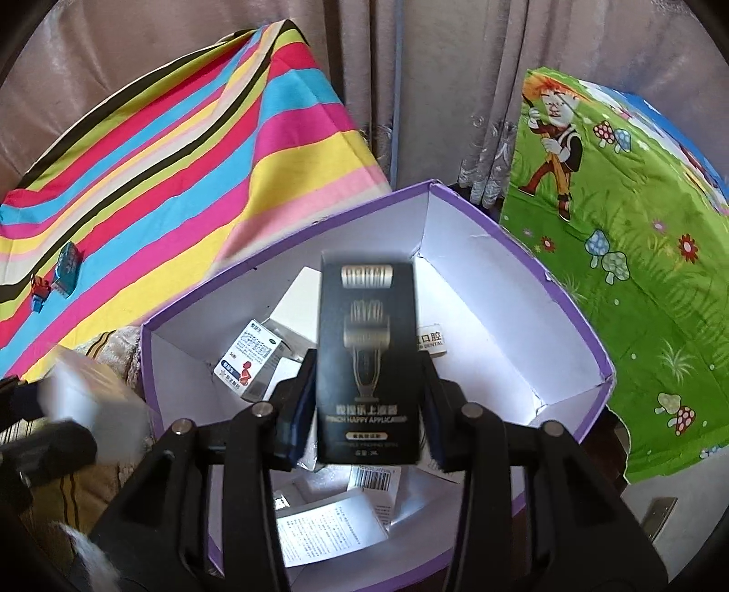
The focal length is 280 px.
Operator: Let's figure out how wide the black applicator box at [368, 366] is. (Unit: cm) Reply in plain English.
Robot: Measured across, the black applicator box at [368, 366] comes to 3.5 cm.
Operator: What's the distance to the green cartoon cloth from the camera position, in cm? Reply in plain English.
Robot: The picture puts the green cartoon cloth at a depth of 34.1 cm.
